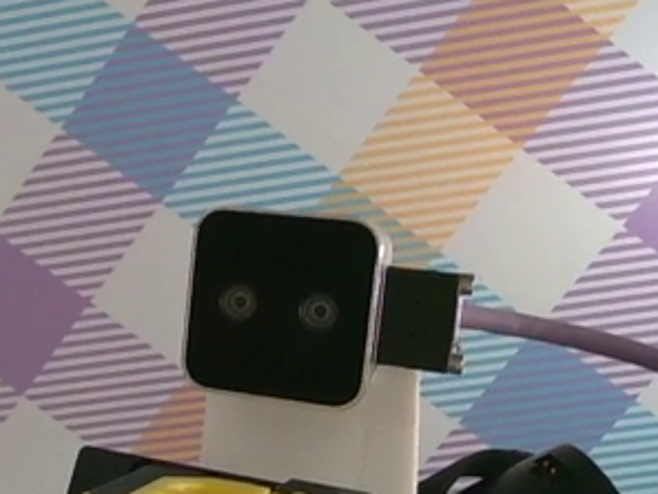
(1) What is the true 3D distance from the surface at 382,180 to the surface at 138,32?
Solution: approx. 20 centimeters
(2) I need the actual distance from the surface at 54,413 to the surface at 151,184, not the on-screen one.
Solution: approx. 18 centimeters
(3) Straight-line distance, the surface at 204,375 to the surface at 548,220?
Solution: approx. 47 centimeters
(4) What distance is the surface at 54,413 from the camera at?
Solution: approx. 62 centimeters
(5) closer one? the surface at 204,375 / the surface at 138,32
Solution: the surface at 204,375
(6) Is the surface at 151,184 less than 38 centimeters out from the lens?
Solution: no
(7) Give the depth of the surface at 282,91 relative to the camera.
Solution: approx. 61 centimeters
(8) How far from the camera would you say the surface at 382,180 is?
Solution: approx. 62 centimeters
